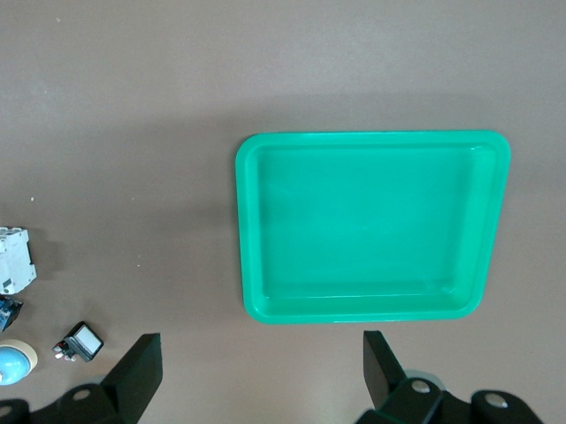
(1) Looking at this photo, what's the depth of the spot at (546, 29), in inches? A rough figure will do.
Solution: around 15 in
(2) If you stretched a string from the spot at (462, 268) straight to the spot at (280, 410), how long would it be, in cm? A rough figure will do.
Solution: around 37 cm
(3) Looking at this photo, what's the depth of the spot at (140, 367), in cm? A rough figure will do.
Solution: around 13 cm
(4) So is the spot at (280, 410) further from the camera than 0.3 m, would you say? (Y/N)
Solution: Y
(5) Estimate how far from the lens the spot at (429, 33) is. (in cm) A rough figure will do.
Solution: around 38 cm
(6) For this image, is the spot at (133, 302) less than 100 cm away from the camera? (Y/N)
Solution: Y
